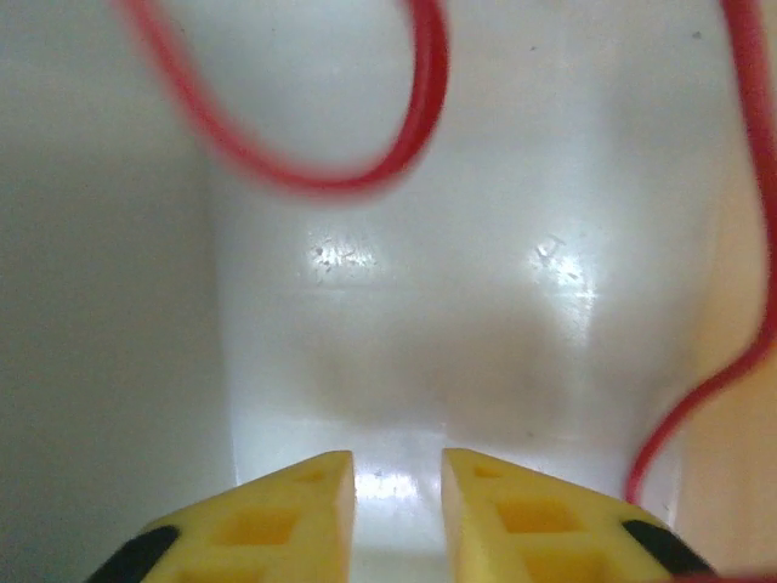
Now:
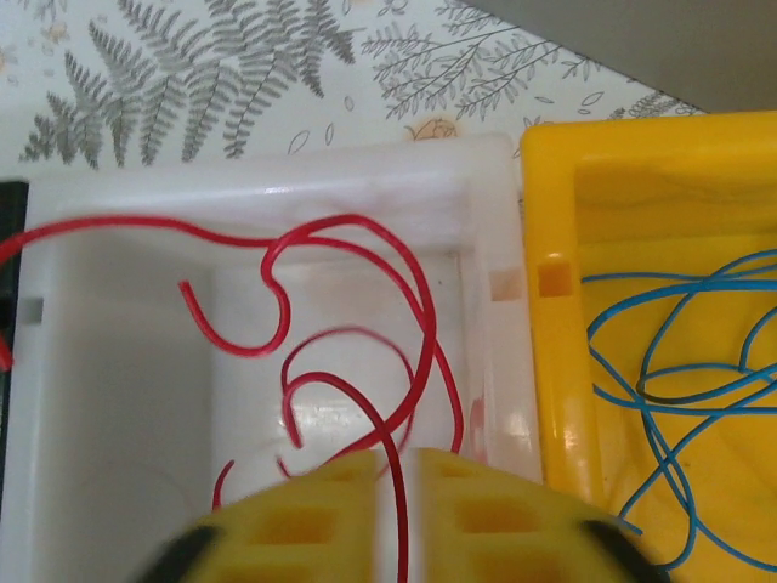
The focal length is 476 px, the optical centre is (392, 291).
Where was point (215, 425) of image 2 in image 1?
[221, 315]
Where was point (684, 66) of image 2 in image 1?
out of view
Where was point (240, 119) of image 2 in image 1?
out of view
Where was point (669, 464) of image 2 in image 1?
out of view
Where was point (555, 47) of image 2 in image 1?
out of view
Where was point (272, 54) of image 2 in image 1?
out of view
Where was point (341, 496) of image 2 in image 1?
on the gripper
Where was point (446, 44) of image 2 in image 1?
out of view
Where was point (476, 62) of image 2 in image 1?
out of view
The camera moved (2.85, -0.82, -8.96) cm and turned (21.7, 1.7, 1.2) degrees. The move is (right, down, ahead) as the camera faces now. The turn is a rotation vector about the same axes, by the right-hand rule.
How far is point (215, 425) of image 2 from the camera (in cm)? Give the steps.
Match in image 1: (221, 315)
Lens distortion: small
Corrected for the turn = (221, 315) rotated by (-21.7, -1.7, -1.2) degrees = (189, 515)
Shift in y = 515 - 425 = 90 px
Pixels from centre = 515 - 291 = 224 px
Depth = (focal length × move down - pixels from centre × move ahead) / shift = (476 × (-0.82) - 224 × (-8.96)) / 90 = (-390.32 - (-2007.04)) / 90 = 1616.72 / 90 = 18.0 cm
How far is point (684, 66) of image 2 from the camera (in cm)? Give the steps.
Match in image 1: out of view, so can't triangulate
Depth ≈ 16.2 cm
